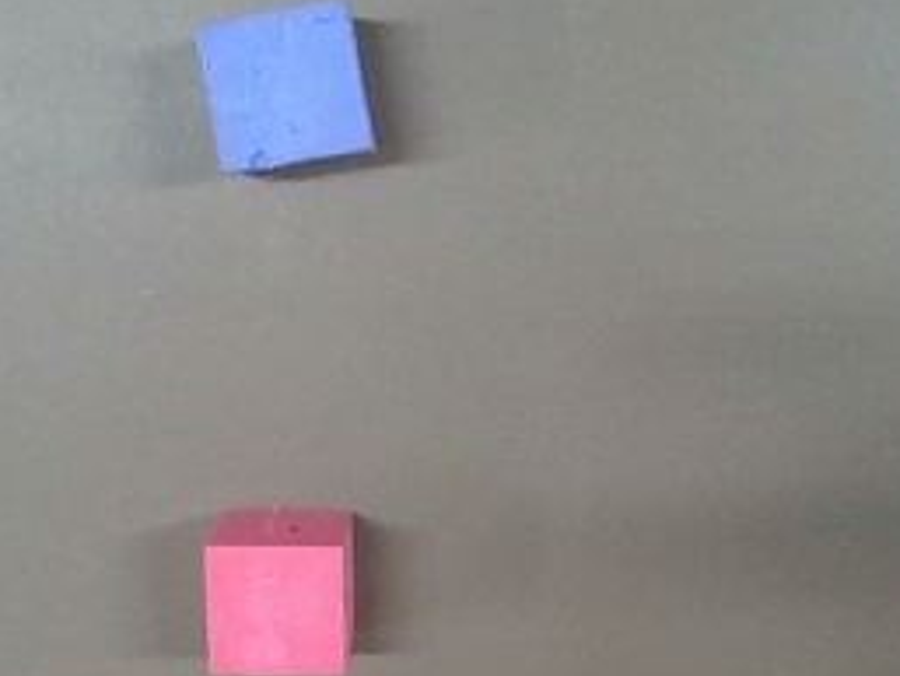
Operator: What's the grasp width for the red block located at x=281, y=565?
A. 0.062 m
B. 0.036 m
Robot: A
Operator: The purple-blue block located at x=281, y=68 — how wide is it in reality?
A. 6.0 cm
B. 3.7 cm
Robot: A
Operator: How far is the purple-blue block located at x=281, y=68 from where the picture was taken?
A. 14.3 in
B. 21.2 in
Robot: B
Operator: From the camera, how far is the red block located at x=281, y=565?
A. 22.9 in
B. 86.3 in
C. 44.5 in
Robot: A
